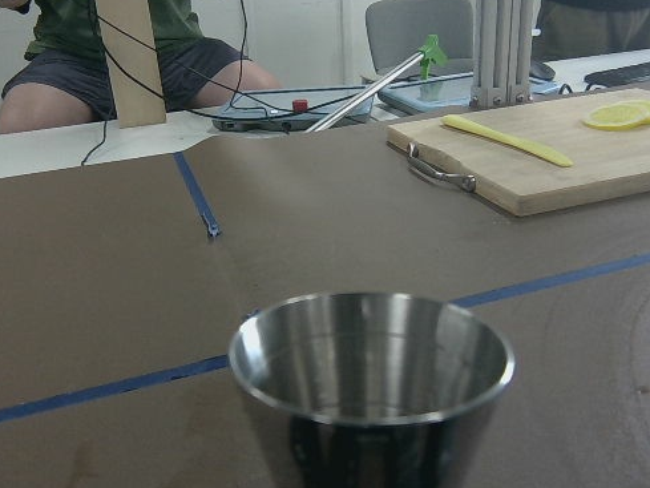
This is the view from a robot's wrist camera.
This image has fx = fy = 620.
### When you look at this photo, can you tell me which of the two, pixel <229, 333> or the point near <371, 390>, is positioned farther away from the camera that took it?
Pixel <229, 333> is more distant.

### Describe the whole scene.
A shiny metal cup is in the foreground, over a brown-covered table marked with strips of blue tape. Behind it, a wooden cutting board holds a yellow knife-like utensil and lemon slices. A seated person in dark shorts, some cables and other equipment are in the background.

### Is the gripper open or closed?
I can't tell, because no gripper fingers or jaws can be made out in the photo.

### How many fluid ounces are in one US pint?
16 US fluid ounces

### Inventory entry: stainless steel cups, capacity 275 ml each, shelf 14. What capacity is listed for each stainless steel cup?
The listed capacity is 275 ml each.

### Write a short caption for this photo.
Metal cup and cutting board on a table

